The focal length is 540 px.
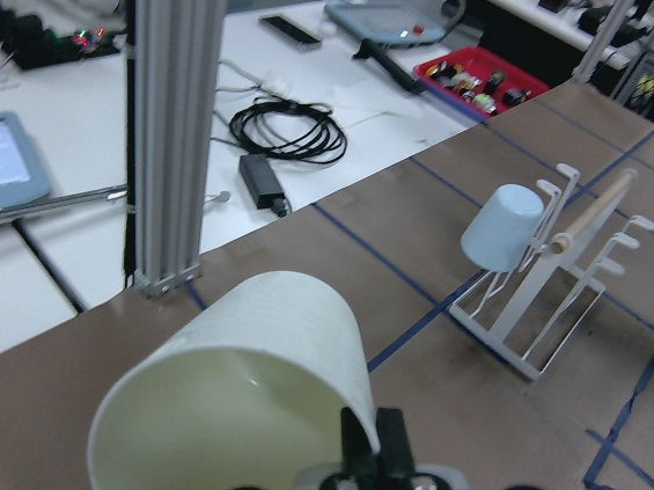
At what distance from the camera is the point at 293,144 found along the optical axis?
112.2cm

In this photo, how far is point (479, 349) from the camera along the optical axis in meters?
0.667

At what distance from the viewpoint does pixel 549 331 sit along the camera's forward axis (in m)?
0.708

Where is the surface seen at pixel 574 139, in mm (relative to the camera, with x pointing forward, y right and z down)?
(1174, 546, -232)

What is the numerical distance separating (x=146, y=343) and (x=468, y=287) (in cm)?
41.1

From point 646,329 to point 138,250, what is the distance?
693 mm

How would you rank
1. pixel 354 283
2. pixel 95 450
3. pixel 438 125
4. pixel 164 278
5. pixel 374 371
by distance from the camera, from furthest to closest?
pixel 438 125 > pixel 354 283 > pixel 374 371 > pixel 164 278 > pixel 95 450

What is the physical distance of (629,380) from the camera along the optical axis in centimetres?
67.6

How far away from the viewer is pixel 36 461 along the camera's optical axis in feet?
1.491

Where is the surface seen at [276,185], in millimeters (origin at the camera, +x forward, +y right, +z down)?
(953, -90, -105)

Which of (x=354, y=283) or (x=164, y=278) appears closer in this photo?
(x=164, y=278)

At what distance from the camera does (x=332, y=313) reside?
182 mm

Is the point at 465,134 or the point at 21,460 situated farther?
the point at 465,134

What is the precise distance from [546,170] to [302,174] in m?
0.474

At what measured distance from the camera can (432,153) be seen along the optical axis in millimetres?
994

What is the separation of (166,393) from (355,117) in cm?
119.6

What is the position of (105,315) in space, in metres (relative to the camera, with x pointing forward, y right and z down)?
(0.575, -0.235, 0.075)

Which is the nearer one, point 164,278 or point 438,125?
point 164,278

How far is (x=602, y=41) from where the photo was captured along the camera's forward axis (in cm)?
126.2

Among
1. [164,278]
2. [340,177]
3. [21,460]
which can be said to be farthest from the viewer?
[340,177]

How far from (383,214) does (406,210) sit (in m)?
0.050

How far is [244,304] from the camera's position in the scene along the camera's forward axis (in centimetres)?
17.0

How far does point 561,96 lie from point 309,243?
1003 millimetres
